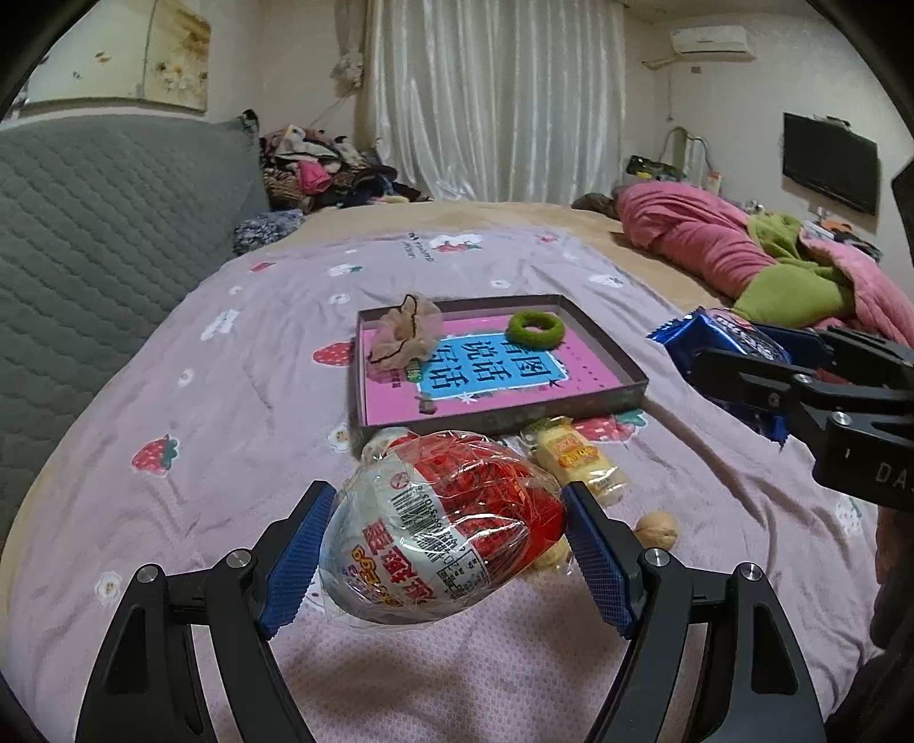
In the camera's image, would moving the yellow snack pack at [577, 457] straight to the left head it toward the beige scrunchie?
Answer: yes
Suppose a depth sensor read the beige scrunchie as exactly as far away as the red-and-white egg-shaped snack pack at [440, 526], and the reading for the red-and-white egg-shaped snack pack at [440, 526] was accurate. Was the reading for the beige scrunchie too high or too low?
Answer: too low
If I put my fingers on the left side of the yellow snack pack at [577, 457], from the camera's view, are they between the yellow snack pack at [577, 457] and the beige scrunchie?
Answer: yes
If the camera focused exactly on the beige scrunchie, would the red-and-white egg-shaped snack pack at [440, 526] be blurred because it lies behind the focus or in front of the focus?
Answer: in front of the focus
